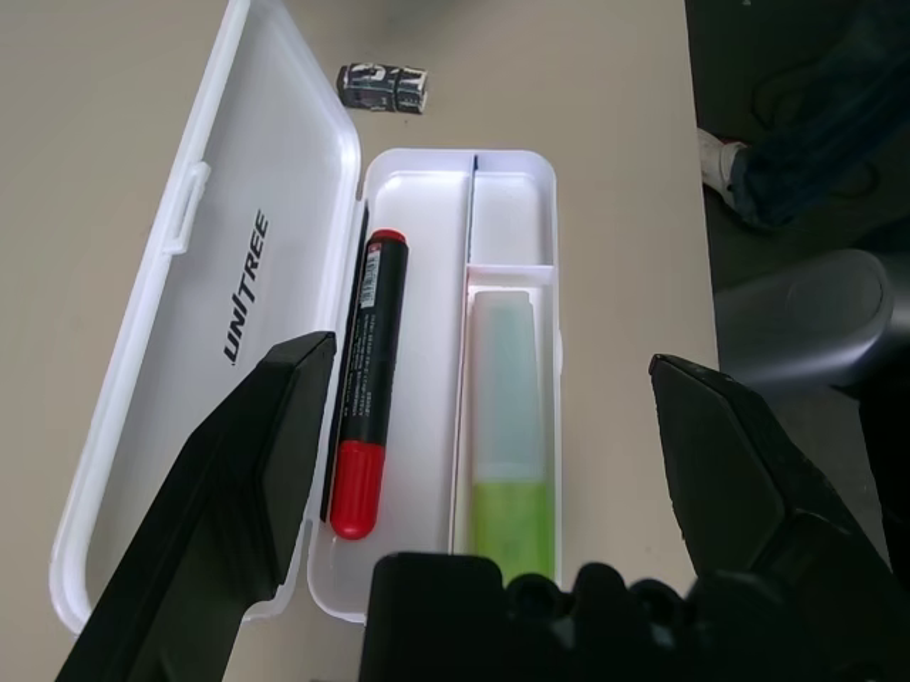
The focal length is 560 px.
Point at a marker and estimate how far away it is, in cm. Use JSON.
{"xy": [367, 384], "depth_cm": 21.7}
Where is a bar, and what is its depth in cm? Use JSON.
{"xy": [508, 425], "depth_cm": 21.7}
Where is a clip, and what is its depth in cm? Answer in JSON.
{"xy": [381, 85], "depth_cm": 28.5}
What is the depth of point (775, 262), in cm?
106.1
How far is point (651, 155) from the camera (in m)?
0.269
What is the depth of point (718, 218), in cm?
111.7
